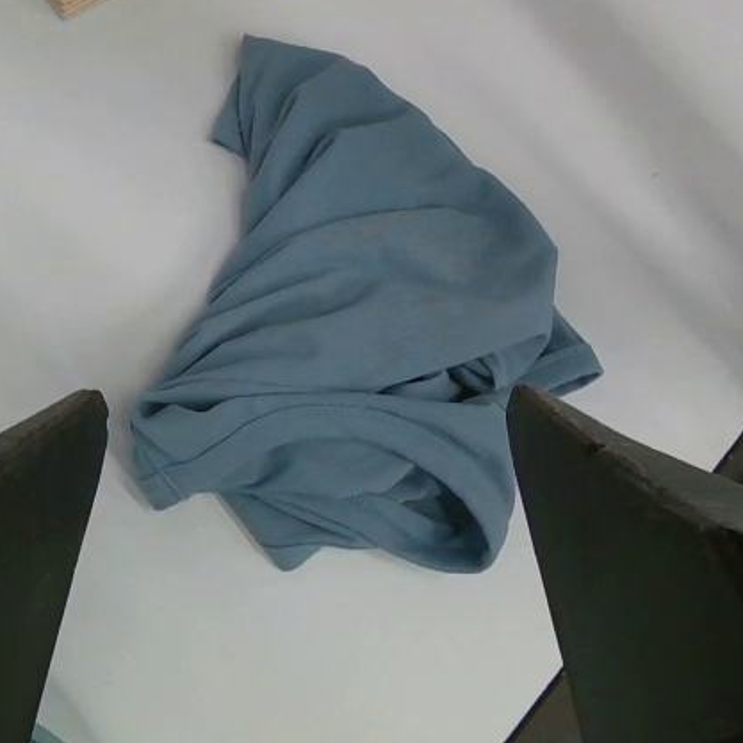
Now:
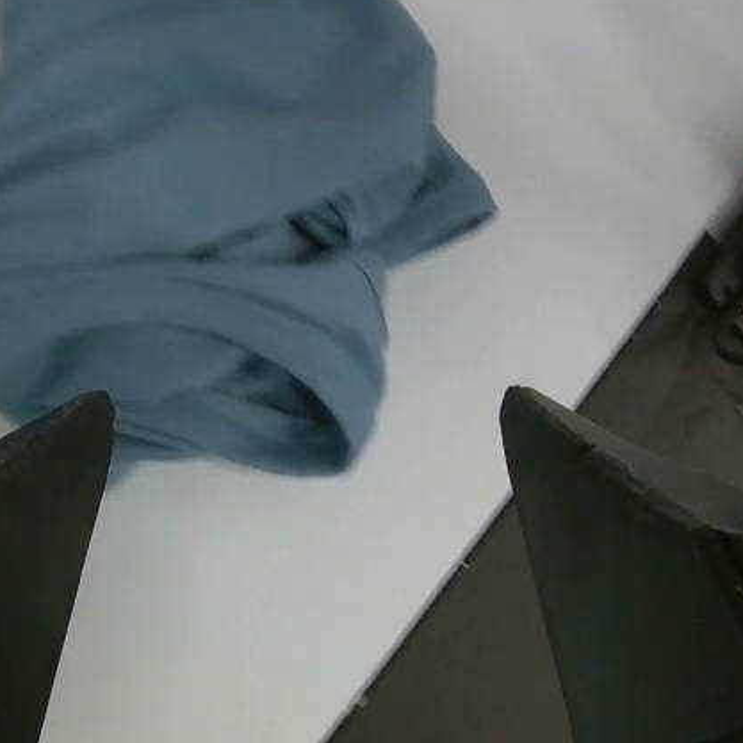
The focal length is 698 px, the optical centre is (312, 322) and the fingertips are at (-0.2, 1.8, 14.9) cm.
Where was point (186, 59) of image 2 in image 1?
[382, 250]
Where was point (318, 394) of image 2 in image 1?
[467, 504]
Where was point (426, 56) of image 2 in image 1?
[552, 254]
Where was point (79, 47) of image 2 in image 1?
[308, 237]
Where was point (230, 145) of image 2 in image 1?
[414, 314]
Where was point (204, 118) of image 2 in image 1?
[395, 293]
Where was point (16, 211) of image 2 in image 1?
[262, 350]
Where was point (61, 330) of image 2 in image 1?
[284, 440]
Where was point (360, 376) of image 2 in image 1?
[498, 492]
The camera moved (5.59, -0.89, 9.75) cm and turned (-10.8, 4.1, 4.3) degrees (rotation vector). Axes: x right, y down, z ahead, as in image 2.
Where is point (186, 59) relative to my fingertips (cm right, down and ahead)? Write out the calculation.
In image 1: (382, 250)
Lens distortion: small
With the camera's turn undone = (382, 250) rotated by (10.8, -4.1, -4.3) degrees = (323, 110)
Disparity in x = 323 - 186 = 137 px
Pixels from centre = 323 - 312 = 11 px
Depth = (focal length * move right - pixels from centre * move ahead) / disparity = (698 * 5.59 - 11 * 9.75) / 137 = (3901.82 - 107.25) / 137 = 3794.57 / 137 = 27.7 cm
Right of the camera = (x - centre x) * depth / focal length = (186 - 312) * 27.7 / 698 = -5.0 cm
Down from the camera = (y - centre y) * depth / focal length = (59 - 322) * 27.7 / 698 = -10.4 cm
From the fingertips = (right, down, depth) - fingertips = (-5.0, -10.4, 27.7) - (-0.2, 1.8, 14.9) = (-4.8, -12.2, 12.8) cm
Between the fingers? no
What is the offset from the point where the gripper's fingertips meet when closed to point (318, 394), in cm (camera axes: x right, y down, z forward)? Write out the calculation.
In image 1: (467, 504)
Lens distortion: small
With the camera's turn undone = (467, 504) rotated by (10.8, -4.1, -4.3) degrees = (419, 357)
Disparity in x = 419 - 318 = 101 px
Pixels from centre = 419 - 312 = 107 px
Depth = (focal length * move right - pixels from centre * move ahead) / disparity = (698 * 5.59 - 107 * 9.75) / 101 = (3901.82 - 1043.25) / 101 = 2858.57 / 101 = 28.3 cm
Right of the camera = (x - centre x) * depth / focal length = (318 - 312) * 28.3 / 698 = 0.2 cm
Down from the camera = (y - centre y) * depth / focal length = (394 - 322) * 28.3 / 698 = 2.9 cm
From the fingertips = (right, down, depth) - fingertips = (0.2, 2.9, 28.3) - (-0.2, 1.8, 14.9) = (0.4, 1.1, 13.4) cm
Between the fingers? no
